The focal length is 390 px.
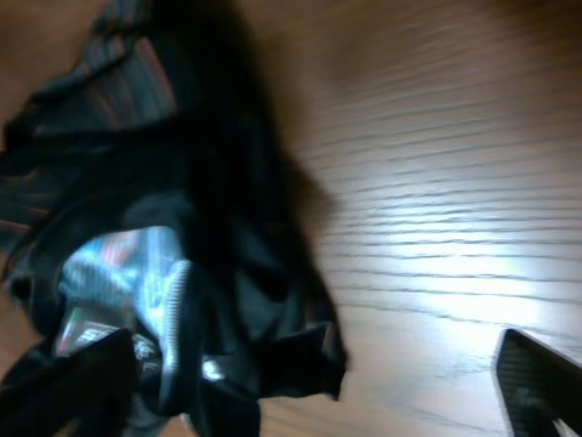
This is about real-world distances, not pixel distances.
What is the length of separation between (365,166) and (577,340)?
107mm

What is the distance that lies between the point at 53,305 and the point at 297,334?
137mm

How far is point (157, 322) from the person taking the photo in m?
0.169

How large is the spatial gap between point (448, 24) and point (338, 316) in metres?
0.135

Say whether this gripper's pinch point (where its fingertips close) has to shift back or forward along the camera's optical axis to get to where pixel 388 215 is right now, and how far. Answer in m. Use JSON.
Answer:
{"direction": "forward", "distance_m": 0.066}

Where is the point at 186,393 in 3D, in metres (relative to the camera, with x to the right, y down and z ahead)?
(-0.045, 0.076, 0.174)

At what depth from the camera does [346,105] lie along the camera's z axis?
149mm

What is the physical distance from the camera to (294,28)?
0.146 meters

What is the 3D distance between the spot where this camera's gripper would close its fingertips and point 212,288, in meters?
0.061

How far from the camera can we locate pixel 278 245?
0.520ft

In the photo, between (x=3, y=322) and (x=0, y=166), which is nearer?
(x=0, y=166)

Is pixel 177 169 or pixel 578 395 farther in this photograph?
pixel 177 169

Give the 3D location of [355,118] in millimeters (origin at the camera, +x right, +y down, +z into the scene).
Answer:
(25, -38, 150)

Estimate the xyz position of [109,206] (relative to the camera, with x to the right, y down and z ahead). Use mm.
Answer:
(-65, -4, 145)

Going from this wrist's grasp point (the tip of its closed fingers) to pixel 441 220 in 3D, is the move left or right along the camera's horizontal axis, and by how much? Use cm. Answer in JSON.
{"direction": "right", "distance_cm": 5.4}

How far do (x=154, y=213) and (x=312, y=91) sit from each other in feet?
0.245

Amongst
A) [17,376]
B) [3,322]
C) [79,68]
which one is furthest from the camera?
[3,322]

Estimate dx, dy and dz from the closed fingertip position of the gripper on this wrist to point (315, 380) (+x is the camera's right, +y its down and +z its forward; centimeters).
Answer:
(0.7, 4.5, 9.7)

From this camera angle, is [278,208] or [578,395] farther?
[278,208]

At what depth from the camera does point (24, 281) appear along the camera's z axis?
0.732 feet

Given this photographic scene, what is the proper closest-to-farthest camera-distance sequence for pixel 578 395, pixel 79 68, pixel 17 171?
pixel 578 395
pixel 79 68
pixel 17 171

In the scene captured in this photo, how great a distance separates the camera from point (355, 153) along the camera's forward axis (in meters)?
0.156

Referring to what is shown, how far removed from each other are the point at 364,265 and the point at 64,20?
0.184 metres

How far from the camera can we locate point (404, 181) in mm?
152

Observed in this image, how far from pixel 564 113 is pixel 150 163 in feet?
0.441

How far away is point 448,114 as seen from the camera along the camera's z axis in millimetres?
134

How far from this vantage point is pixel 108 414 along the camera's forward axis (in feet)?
0.282
